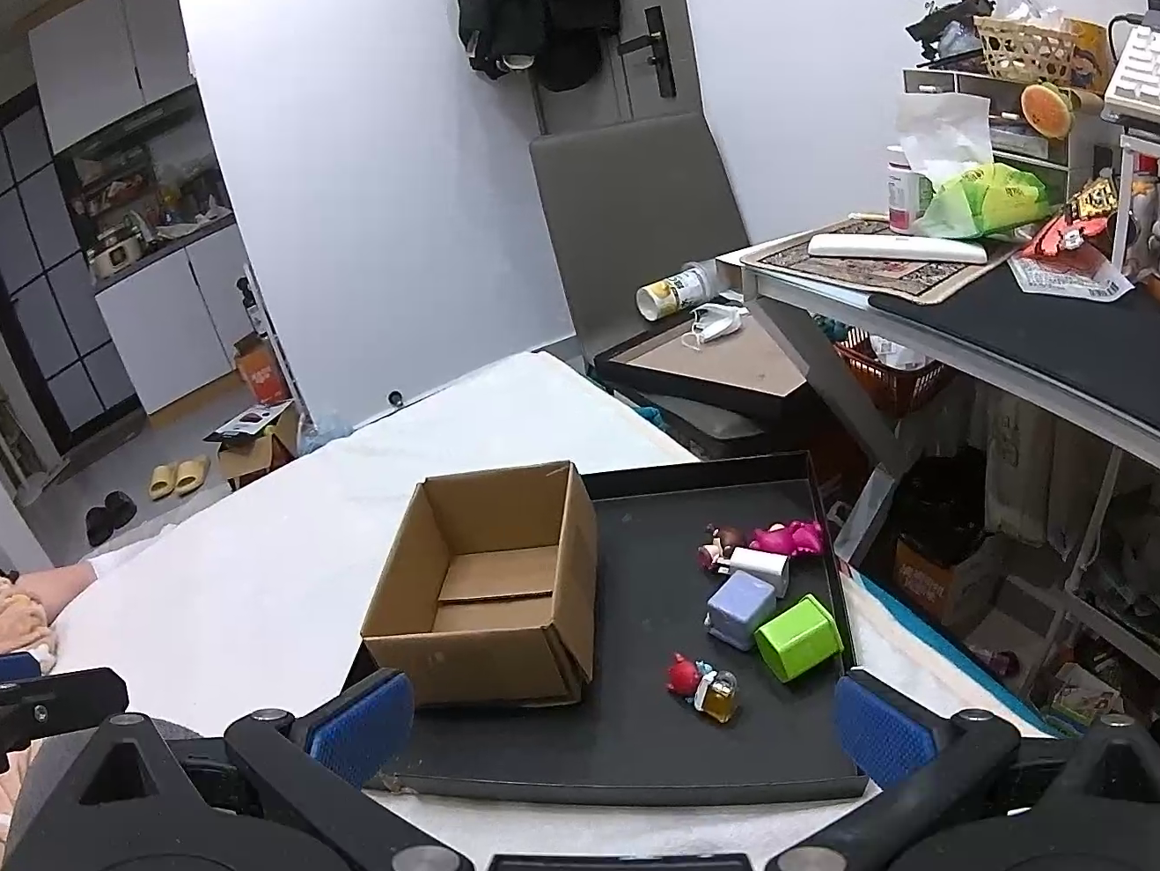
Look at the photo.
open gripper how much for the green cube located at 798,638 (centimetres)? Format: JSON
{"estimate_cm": 6.2}
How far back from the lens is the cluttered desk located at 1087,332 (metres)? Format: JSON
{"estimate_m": 0.390}
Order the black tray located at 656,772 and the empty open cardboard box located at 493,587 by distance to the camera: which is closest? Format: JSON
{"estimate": "black tray"}
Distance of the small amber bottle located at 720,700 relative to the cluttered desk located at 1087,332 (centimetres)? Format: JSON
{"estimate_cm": 39.9}
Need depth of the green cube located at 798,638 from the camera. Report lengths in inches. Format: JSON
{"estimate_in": 18.3}
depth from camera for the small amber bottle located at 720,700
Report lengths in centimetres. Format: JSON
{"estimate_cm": 46.6}
